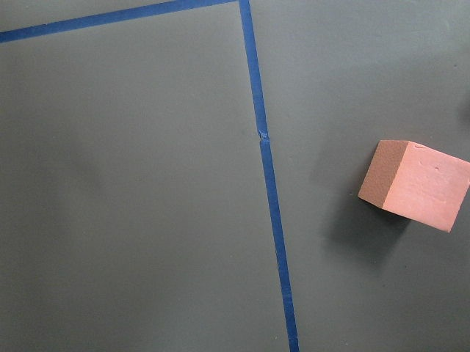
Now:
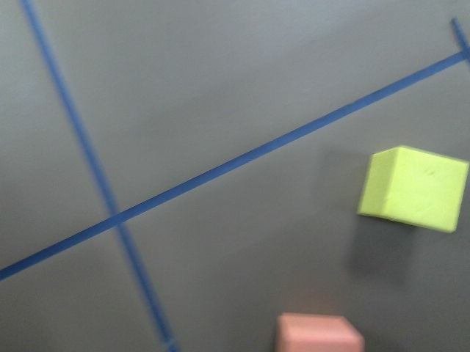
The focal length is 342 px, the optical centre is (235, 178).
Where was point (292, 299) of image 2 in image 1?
[393, 131]
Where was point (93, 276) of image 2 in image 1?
[202, 47]
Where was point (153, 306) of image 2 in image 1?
[254, 96]
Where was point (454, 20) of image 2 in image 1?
out of view
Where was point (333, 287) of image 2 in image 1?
[437, 132]
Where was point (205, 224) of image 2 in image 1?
[332, 28]
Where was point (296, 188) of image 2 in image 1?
[438, 19]
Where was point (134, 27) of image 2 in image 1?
out of view
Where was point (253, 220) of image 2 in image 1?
[383, 39]
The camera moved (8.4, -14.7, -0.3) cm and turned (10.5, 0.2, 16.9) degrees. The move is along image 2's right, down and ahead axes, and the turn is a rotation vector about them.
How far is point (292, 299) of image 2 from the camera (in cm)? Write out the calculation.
Match in image 1: (393, 131)
Lens distortion: small
Corrected for the turn = (393, 131) rotated by (-10.5, -0.2, -16.9) degrees = (377, 150)
Shift in y = 150 - 299 = -149 px
Pixels from centre = 150 - 178 = -28 px
Depth = (focal length · move down - pixels from centre · move ahead) / shift = (342 · (-14.7) - (-28) · (-0.3)) / (-149) = (-5027.4 - 8.4) / (-149) = -5035.8 / (-149) = 33.8 cm
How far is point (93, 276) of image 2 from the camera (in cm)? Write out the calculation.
Match in image 1: (202, 47)
Lens distortion: small
Corrected for the turn = (202, 47) rotated by (-10.5, -0.2, -16.9) degrees = (176, 128)
Shift in y = 128 - 276 = -148 px
Pixels from centre = 128 - 178 = -50 px
Depth = (focal length · move down - pixels from centre · move ahead) / shift = (342 · (-14.7) - (-50) · (-0.3)) / (-148) = (-5027.4 - 15) / (-148) = -5042.4 / (-148) = 34.1 cm
